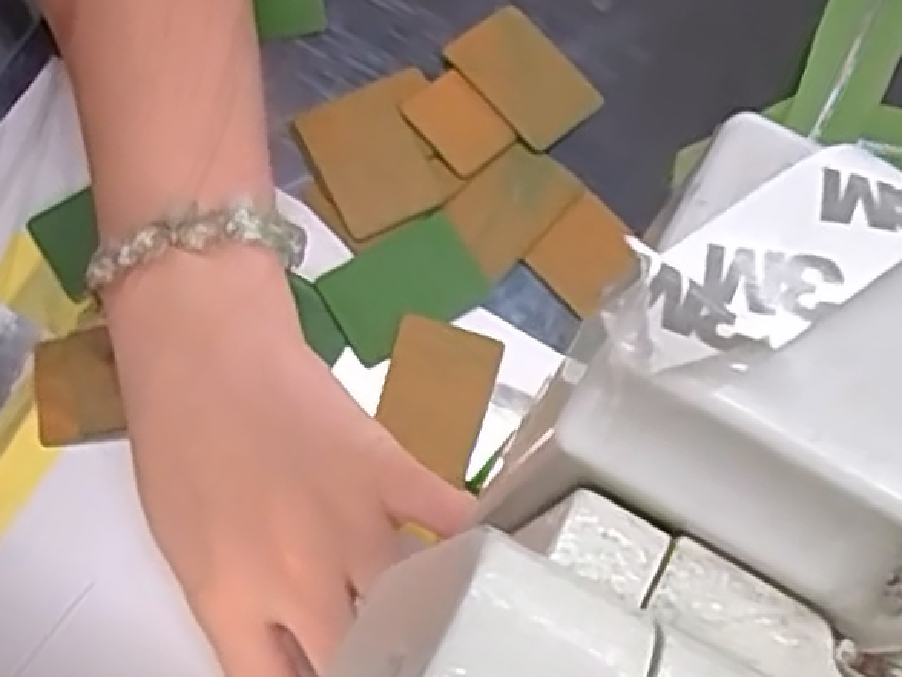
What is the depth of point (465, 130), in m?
0.39
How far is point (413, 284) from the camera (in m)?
0.37
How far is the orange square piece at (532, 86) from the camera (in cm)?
39.7
